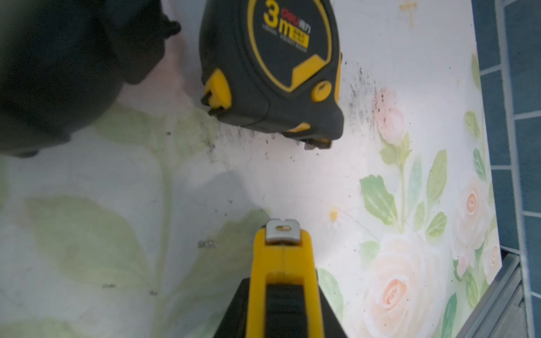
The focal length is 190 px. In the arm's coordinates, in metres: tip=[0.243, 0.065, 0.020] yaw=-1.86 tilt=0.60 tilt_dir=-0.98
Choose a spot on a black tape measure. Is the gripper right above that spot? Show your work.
Black tape measure: at (269, 46)
Spot straight below the gripper: (265, 271)
Error right in the picture: about -0.012 m (measured in the arm's xy plane; from this camera angle, the point appears right of the landing spot)
Error up in the picture: about 0.094 m
Picture right, in the arm's axes = (cos(yaw), sin(yaw)) = (cos(-1.86), sin(-1.86)) = (-0.285, -0.958)
Picture up, in the arm's axes = (-sin(yaw), cos(yaw)) = (0.958, -0.285)
Move = error right * picture right + error up * picture up = -0.012 * (-0.285, -0.958) + 0.094 * (0.958, -0.285) = (0.093, -0.015) m
New position = tip + move = (0.243, 0.065) + (0.093, -0.015) = (0.336, 0.050) m
Distance to move = sqrt(0.093^2 + (-0.015)^2) = 0.094 m
Lined up (within 0.02 m)? 0.094 >= 0.02, so no
